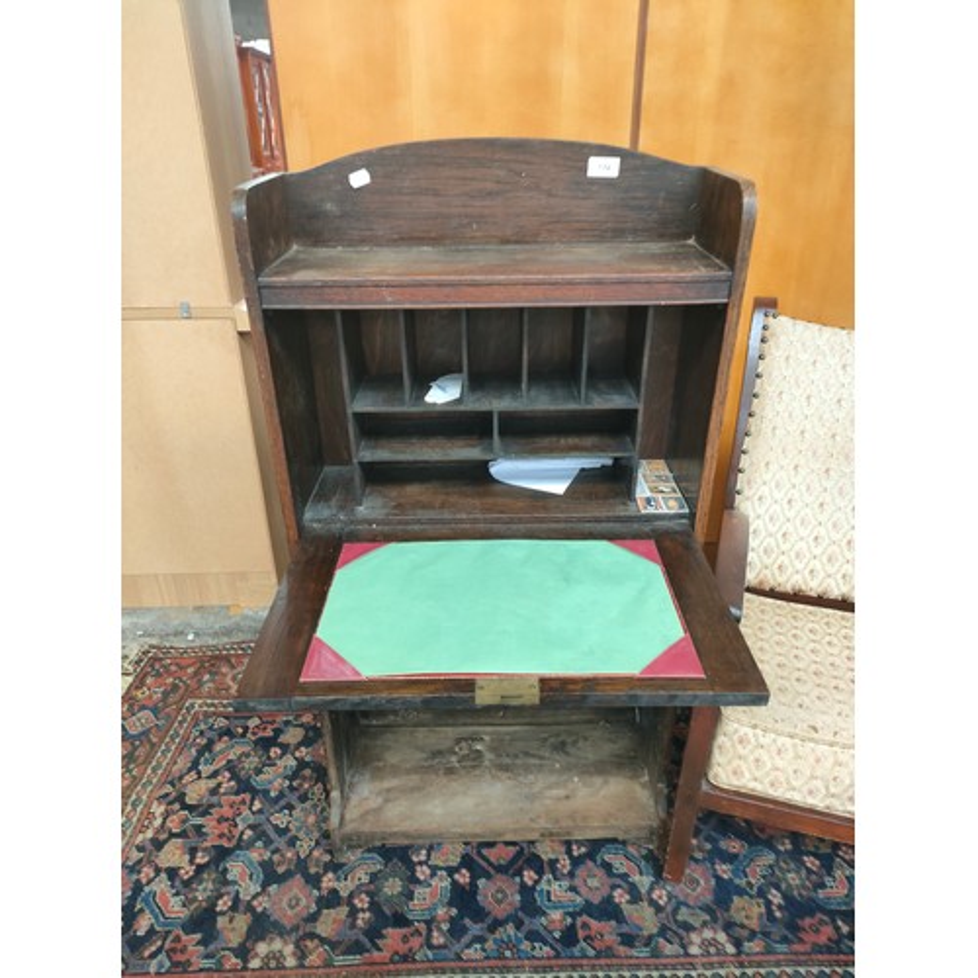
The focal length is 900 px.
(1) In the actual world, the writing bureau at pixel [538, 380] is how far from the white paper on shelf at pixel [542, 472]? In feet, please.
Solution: 0.5 ft
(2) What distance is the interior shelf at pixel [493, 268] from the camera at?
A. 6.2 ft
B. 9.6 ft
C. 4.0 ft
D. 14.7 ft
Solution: C
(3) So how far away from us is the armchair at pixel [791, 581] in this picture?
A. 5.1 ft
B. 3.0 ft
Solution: A
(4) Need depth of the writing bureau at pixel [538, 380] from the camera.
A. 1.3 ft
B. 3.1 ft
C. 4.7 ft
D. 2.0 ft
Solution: C
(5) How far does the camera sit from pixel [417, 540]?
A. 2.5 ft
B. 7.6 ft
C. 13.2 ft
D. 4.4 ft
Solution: D
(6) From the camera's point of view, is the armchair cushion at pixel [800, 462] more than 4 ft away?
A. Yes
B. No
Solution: A
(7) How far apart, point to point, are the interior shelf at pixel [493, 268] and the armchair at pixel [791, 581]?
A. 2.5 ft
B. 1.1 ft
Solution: A
